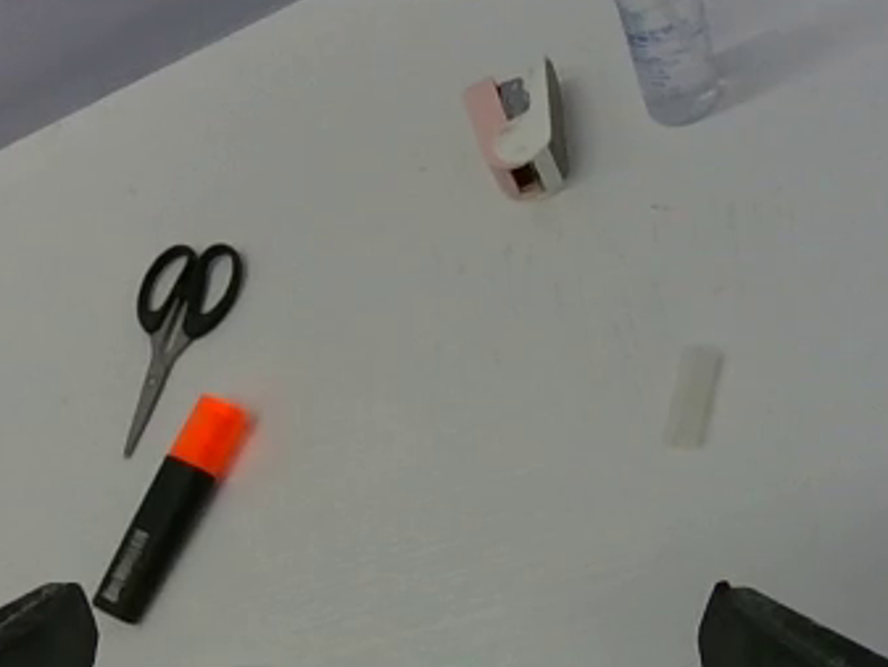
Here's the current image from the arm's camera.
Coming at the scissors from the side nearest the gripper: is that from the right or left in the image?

right

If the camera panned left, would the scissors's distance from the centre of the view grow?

no

